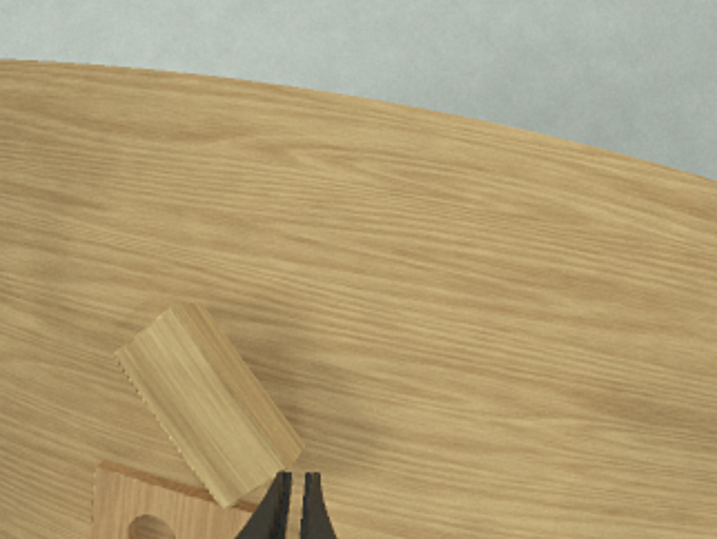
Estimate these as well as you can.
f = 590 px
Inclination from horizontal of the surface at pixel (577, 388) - 0°
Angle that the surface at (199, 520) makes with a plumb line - 90°
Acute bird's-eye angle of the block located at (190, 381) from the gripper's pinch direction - 52°
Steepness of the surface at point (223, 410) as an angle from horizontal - 1°
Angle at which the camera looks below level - 85°
